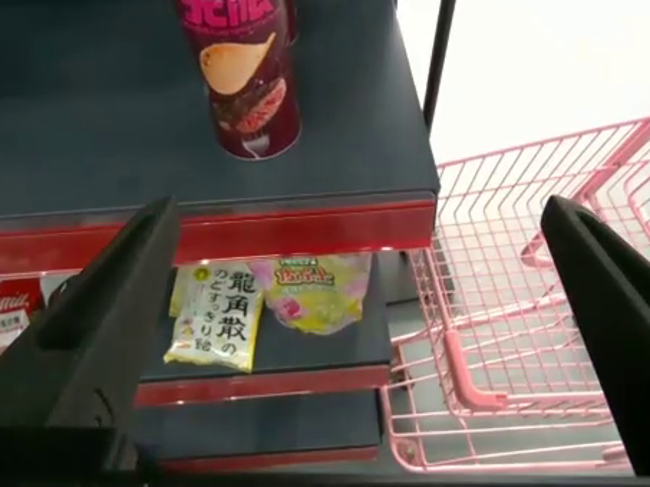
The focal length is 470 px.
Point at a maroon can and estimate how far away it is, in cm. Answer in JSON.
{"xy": [230, 0], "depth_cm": 23.9}
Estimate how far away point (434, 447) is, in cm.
100.4
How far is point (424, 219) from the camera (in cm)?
33.3
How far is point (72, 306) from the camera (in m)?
0.08
